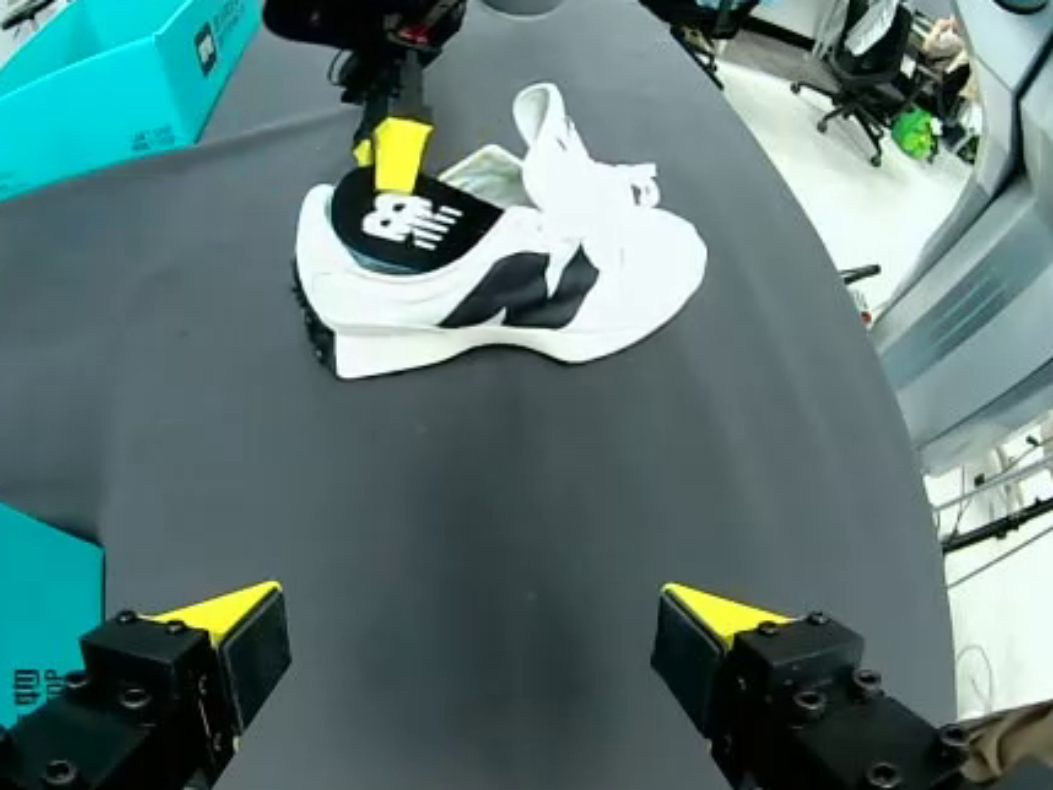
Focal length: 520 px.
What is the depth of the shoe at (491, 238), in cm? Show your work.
Real span ≈ 12.7 cm
Endpoints: (470, 158), (521, 347)
Span in the image = √((521 - 470)² + (347 - 158)²) = 196 px
Depth = focal length × real span / span in the image = 520 × 12.7 / 196 = 33.7 cm
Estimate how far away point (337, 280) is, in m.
0.27
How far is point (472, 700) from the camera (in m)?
0.25
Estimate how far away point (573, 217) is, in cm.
28.6
